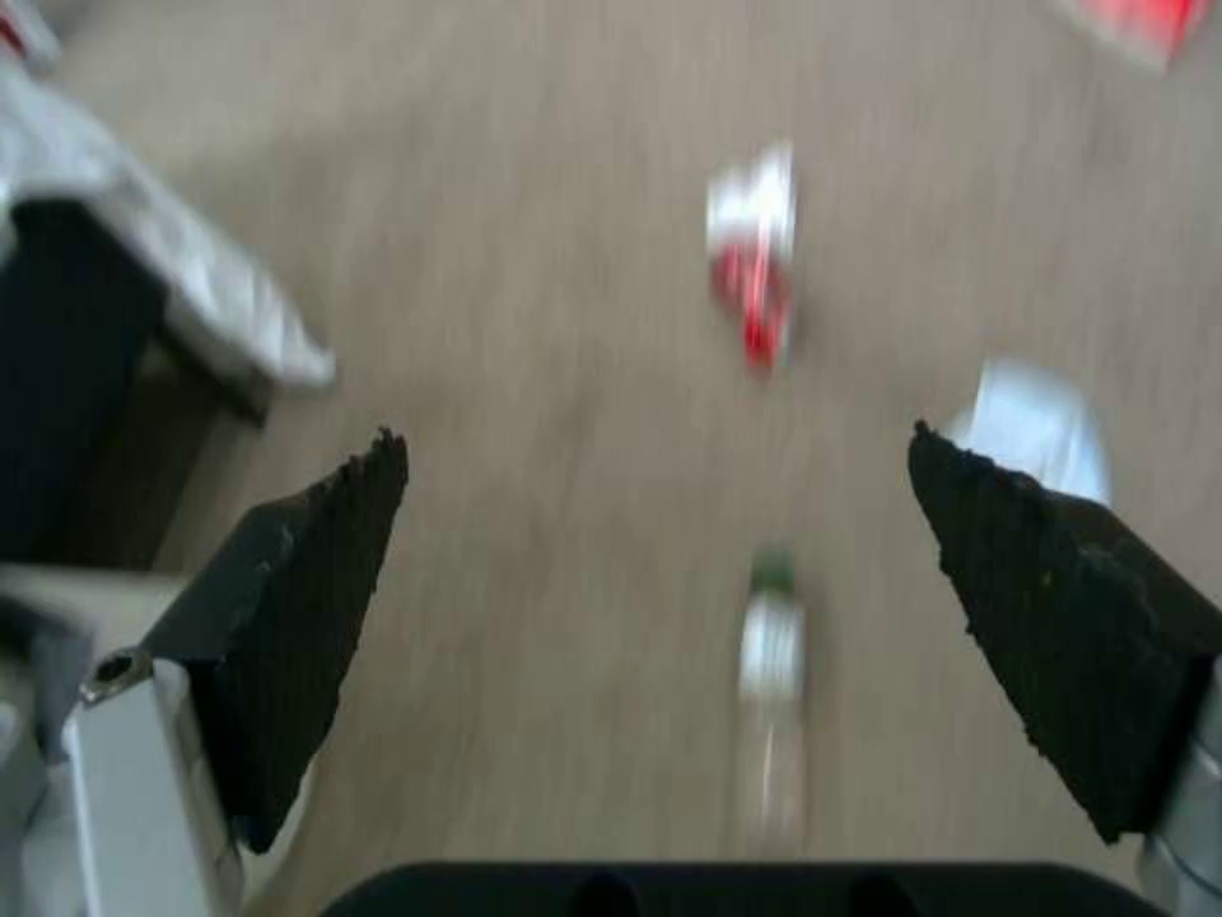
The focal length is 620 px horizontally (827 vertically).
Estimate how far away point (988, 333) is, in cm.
59.3
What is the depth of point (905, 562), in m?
0.54
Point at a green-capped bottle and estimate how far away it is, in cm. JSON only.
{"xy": [774, 661], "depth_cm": 50.0}
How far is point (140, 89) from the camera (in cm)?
170.8
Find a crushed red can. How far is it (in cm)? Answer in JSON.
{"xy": [758, 287], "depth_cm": 64.4}
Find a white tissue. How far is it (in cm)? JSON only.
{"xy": [1038, 428], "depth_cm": 52.9}
